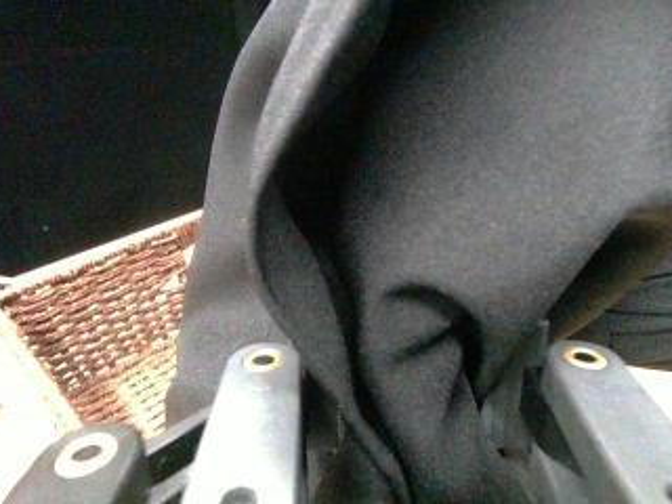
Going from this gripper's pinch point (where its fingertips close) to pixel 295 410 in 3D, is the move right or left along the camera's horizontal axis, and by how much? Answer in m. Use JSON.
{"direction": "left", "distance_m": 0.020}

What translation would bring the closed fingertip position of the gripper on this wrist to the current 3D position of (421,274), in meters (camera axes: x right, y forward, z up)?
(-0.002, -0.041, 0.003)

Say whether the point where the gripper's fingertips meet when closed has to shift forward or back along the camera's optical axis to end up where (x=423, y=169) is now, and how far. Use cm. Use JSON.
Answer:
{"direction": "back", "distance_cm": 3.9}

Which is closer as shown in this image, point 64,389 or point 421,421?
point 421,421

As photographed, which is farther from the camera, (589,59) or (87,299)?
(87,299)

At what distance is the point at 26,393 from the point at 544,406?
478 millimetres

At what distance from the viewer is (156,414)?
0.389m

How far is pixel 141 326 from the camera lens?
1.427 feet

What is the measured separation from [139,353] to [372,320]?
1.400ft

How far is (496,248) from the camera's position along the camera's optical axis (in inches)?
2.70

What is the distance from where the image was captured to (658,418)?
0.056 meters

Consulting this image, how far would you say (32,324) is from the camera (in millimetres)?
367

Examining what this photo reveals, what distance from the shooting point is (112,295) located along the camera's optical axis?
403 mm

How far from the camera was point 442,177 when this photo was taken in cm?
7.2

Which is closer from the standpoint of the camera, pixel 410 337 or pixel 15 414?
pixel 410 337

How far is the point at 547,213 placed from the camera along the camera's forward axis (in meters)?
0.067

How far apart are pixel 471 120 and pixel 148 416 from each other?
395mm

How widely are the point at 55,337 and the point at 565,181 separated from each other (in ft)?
1.361

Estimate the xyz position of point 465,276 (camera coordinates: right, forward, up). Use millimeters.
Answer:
(20, 69, -4)

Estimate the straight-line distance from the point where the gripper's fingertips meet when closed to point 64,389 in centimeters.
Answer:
39.9

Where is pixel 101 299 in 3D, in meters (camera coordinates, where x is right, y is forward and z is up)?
(-0.199, 0.398, -0.040)

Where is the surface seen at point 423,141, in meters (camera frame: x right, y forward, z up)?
(0.014, 0.073, 0.018)

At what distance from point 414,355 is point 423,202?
0.025m

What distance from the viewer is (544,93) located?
67 millimetres

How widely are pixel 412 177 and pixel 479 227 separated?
0.044ft
